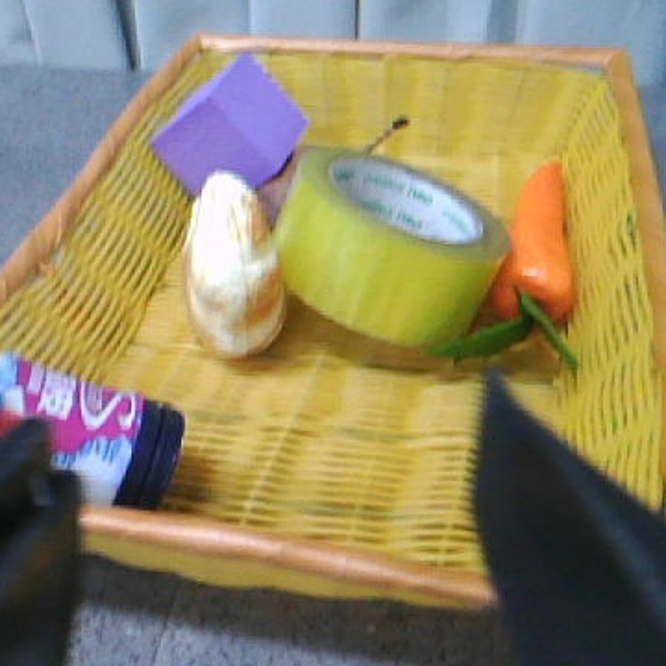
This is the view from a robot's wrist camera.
**Is the carrot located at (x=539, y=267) found to the left or right of the tape in this wrist-cam image?**
Right.

**Horizontally, relative to the tape, is the purple block located at (x=239, y=126) left or right in the picture?**
Left.

**Check this for me: is the tape wider than 7 cm? (yes/no)**
Yes.

**In the frame, which way do you look from the purple block located at (x=239, y=126) to find the carrot: down or up?**
Down.

**To land on the purple block located at (x=239, y=126), should the tape move up or down on screen?**
Up.

